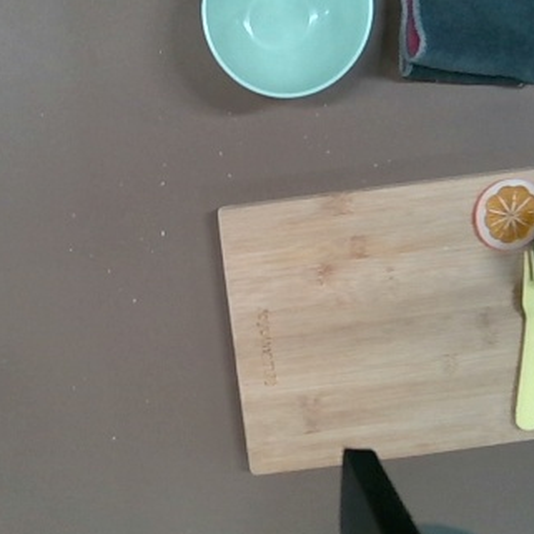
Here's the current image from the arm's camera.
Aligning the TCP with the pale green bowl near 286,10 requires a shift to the right.
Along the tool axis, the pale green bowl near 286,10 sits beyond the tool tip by 34.7 cm.
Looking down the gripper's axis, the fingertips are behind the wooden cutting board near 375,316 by 36.6 cm.
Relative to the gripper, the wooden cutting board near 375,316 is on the right.
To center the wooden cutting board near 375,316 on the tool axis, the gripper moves 15.9 cm to the right and 5.6 cm down.
